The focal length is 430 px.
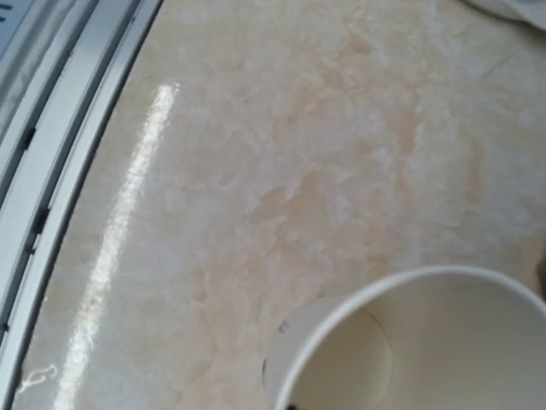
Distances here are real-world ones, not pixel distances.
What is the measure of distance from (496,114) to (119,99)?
25.9 centimetres

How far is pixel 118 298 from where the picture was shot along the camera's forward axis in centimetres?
23.1

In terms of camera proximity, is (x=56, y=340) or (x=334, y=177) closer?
(x=56, y=340)

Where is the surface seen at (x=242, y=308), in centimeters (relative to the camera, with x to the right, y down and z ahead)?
(-1.4, 5.7, 23.7)

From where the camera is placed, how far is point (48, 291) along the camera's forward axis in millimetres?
228

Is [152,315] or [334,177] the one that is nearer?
[152,315]

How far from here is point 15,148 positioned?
0.247 m

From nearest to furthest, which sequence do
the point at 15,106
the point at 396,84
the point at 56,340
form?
the point at 56,340, the point at 15,106, the point at 396,84

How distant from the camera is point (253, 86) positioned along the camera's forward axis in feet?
0.900

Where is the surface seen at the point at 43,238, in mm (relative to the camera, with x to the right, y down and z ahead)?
(-131, 19, 236)

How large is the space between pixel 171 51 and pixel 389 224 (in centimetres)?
17.9

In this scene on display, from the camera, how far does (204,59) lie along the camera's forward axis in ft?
0.907

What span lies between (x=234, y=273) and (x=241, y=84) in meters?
0.120

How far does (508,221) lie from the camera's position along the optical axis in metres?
0.268

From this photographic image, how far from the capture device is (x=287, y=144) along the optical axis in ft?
0.871

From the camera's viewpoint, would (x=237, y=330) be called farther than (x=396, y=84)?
No

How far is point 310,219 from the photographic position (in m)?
0.254

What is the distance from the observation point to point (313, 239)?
251 millimetres

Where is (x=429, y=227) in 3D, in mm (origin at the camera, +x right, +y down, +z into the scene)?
(100, 14, 261)

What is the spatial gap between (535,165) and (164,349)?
275 mm

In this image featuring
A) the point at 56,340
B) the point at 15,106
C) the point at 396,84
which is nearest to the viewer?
the point at 56,340

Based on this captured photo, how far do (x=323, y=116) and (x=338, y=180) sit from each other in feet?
0.143

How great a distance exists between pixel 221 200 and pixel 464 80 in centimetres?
19.5
